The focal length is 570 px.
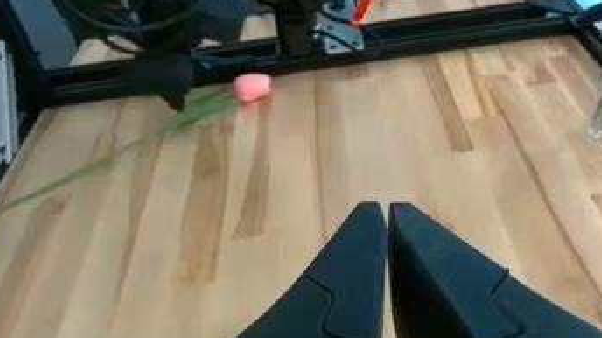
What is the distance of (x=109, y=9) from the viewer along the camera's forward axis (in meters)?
0.528

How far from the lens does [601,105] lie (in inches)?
22.47

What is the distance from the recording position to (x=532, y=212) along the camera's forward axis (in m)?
0.515

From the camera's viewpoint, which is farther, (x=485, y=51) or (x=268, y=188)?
(x=485, y=51)

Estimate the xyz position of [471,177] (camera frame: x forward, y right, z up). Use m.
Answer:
(0.562, 0.171, -0.008)

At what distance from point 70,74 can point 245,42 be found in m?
0.250

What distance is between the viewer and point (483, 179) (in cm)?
55.9

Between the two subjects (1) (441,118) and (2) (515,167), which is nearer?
(2) (515,167)

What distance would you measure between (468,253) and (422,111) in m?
0.591

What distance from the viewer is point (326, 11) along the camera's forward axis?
0.762 meters

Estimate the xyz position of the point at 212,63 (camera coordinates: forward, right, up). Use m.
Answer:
(0.764, -0.116, 0.141)

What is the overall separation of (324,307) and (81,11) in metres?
0.517

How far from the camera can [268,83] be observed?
0.721m

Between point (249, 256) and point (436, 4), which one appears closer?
point (249, 256)

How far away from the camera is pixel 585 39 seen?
0.696m

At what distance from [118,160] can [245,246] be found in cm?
22.6

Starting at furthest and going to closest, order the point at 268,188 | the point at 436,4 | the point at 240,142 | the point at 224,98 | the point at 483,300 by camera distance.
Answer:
the point at 436,4 > the point at 224,98 > the point at 240,142 > the point at 268,188 > the point at 483,300

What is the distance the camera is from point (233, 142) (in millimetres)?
673

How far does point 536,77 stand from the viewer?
0.667 m

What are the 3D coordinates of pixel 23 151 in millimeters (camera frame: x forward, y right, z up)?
(727, -341, 23)

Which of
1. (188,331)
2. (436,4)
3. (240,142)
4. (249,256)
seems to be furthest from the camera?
(436,4)

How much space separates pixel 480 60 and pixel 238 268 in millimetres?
411

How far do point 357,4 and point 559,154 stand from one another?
359 mm
